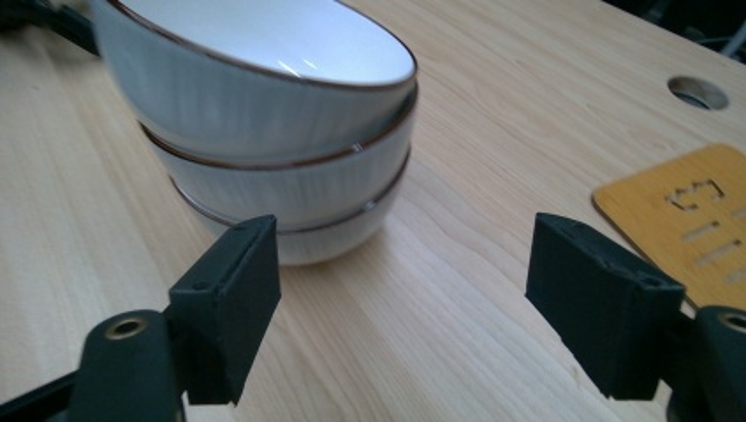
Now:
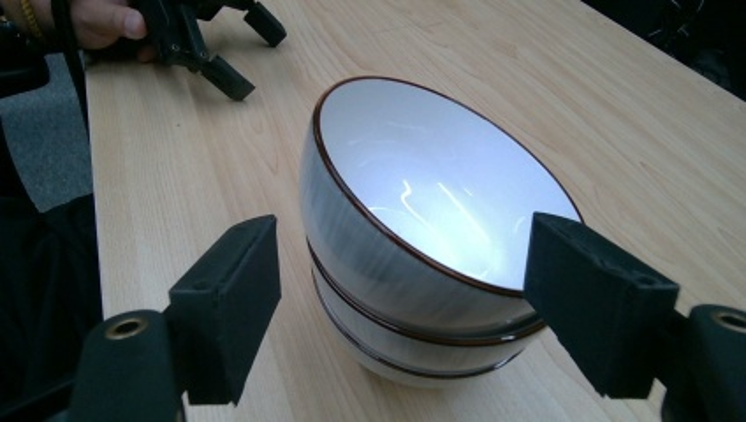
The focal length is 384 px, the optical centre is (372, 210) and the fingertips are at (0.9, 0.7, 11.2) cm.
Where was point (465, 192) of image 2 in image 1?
[306, 64]
